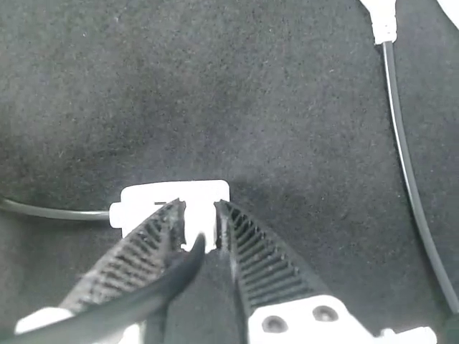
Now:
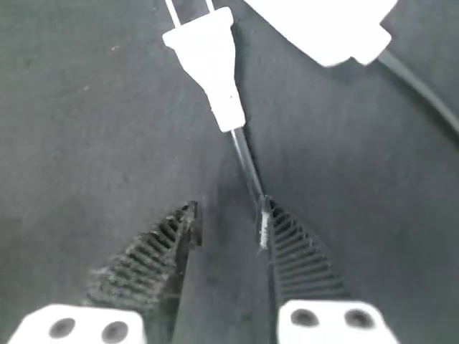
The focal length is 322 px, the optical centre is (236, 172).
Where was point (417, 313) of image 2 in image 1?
out of view
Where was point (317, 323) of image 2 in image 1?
on the gripper
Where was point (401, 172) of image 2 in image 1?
out of view
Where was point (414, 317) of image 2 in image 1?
out of view
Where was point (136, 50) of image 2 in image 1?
out of view
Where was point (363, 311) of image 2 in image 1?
on the gripper
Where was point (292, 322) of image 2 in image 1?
on the gripper
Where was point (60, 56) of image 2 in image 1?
out of view
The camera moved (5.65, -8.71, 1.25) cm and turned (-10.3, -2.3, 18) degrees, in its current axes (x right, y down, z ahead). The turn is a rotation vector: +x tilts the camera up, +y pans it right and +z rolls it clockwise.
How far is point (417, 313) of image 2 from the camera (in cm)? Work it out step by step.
Same point in image 1: out of view, so can't triangulate
Depth by eye ≈ 13.1 cm
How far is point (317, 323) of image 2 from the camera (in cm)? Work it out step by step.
Same point in image 1: it moves with the camera, so can't triangulate
Depth by eye ≈ 7.6 cm
